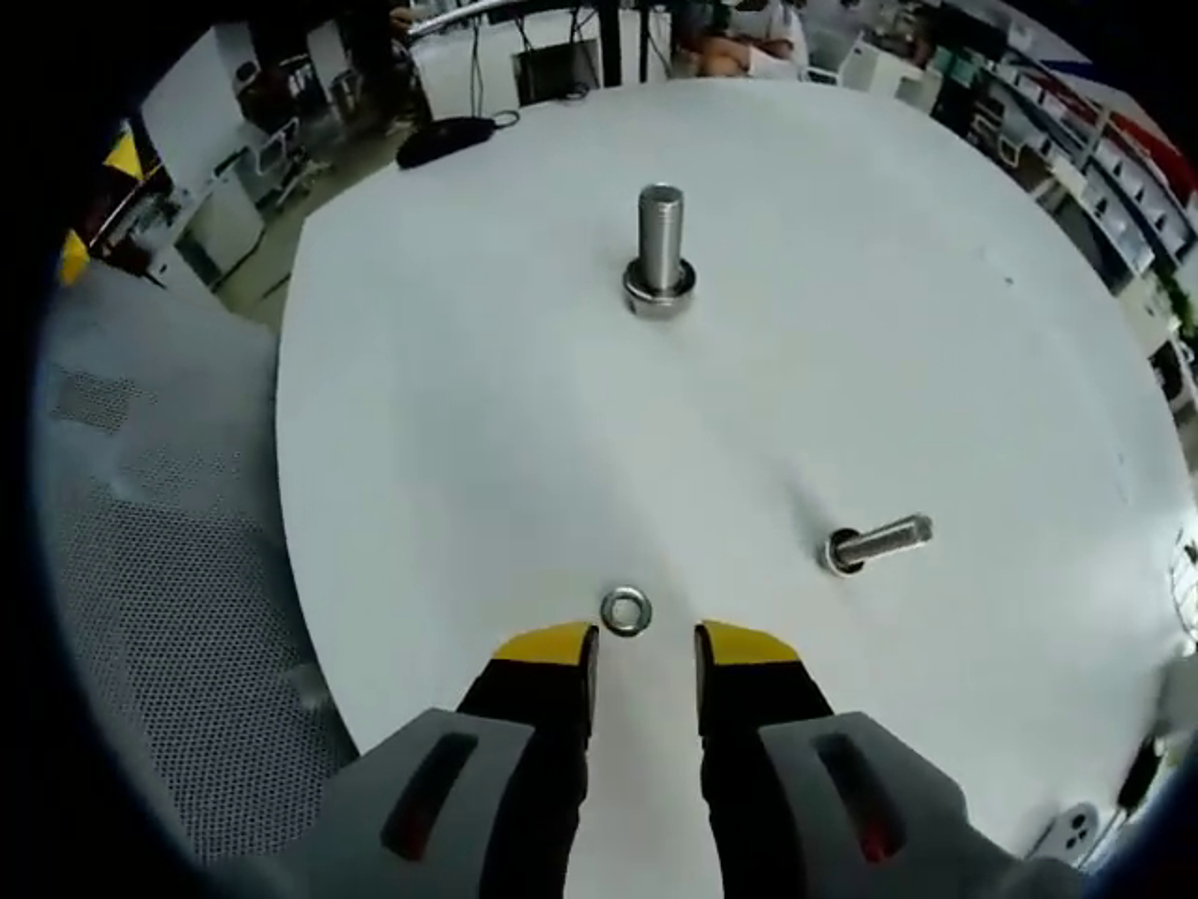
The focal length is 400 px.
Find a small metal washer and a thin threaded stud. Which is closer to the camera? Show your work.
Small metal washer: at (626, 613), depth ≈ 14.0 cm
Thin threaded stud: at (878, 545), depth ≈ 10.9 cm
Depths: 10.9 < 14.0
Answer: thin threaded stud
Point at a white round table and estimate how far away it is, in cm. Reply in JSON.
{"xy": [467, 411], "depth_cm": 17.4}
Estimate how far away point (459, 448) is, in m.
0.167
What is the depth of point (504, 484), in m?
0.160
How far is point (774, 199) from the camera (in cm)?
23.5
